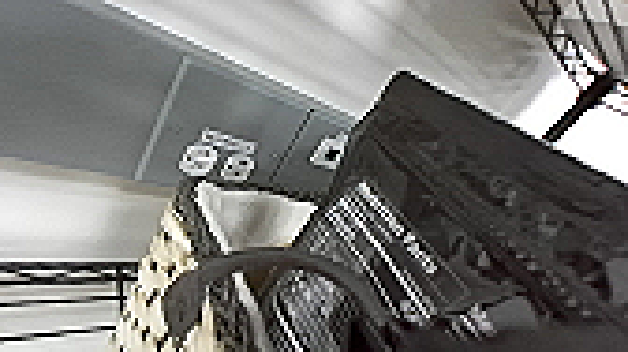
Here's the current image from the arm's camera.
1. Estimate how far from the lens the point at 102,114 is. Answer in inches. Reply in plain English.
9.8 in from the camera.
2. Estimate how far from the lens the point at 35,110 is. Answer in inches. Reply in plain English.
9.1 in from the camera.
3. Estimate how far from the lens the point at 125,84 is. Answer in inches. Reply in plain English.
9.6 in from the camera.
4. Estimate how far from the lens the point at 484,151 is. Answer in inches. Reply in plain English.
6.4 in from the camera.
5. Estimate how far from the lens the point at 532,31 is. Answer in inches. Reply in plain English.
18.3 in from the camera.
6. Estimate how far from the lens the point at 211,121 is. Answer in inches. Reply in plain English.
11.5 in from the camera.
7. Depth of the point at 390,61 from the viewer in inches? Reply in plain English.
Roughly 15.8 in.
